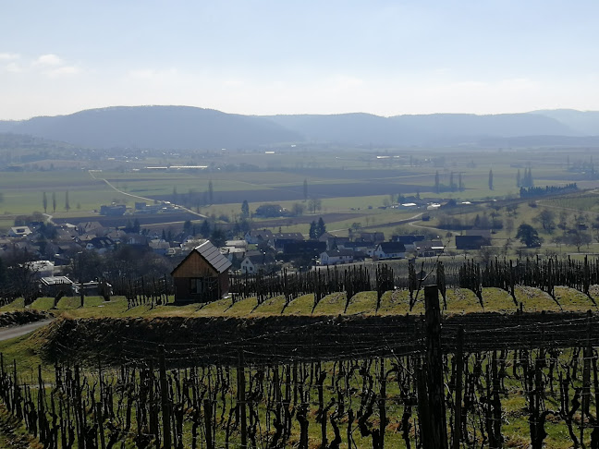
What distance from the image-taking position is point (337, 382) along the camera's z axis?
21672 mm

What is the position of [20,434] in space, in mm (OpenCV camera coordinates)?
(-8308, 6269, 23266)

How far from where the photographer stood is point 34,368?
107 ft

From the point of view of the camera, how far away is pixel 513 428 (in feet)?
53.3

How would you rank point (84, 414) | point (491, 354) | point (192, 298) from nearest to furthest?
point (84, 414) → point (491, 354) → point (192, 298)

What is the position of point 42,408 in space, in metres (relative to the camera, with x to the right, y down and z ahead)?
(-6.92, 4.96, 20.98)

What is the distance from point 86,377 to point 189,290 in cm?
1417

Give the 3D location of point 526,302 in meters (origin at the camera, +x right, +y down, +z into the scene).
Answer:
(9.29, 3.20, 31.94)

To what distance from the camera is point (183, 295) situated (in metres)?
43.5

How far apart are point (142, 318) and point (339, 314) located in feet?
31.5

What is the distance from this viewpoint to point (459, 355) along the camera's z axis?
1211 centimetres

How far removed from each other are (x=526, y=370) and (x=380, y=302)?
1601cm

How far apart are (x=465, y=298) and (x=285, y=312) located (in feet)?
25.8

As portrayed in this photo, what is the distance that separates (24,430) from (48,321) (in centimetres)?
1813

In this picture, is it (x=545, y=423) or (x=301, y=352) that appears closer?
(x=545, y=423)

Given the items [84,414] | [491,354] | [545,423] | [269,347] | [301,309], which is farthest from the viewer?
[301,309]

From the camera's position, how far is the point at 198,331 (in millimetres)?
33469

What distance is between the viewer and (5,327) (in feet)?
131

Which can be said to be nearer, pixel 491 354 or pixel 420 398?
pixel 420 398

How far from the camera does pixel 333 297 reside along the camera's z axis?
38.0 m

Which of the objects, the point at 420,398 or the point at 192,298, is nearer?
the point at 420,398

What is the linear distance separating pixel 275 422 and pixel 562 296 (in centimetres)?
1963

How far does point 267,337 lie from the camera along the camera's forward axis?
31.2 metres
